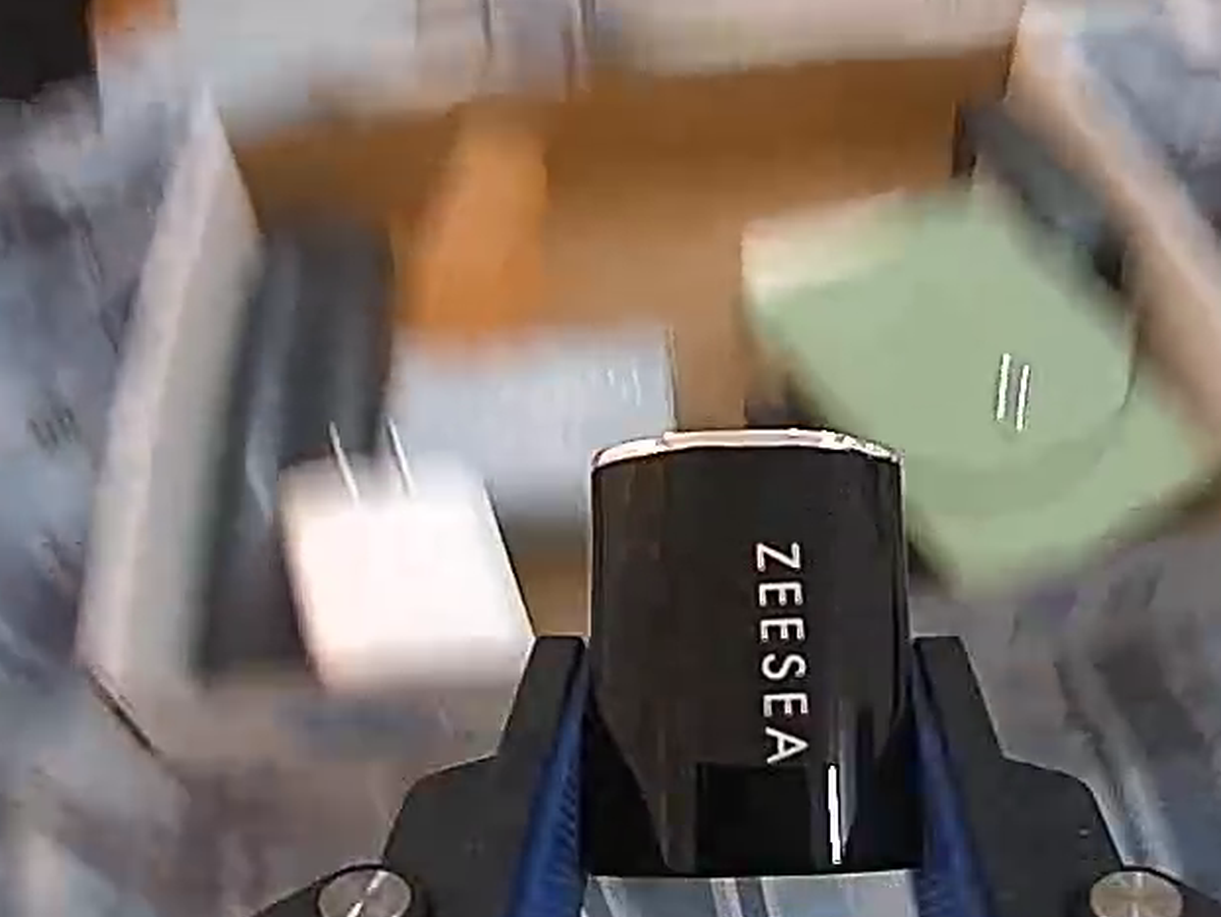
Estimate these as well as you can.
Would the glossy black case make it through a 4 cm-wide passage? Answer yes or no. Yes
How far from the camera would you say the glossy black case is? 10.6 cm
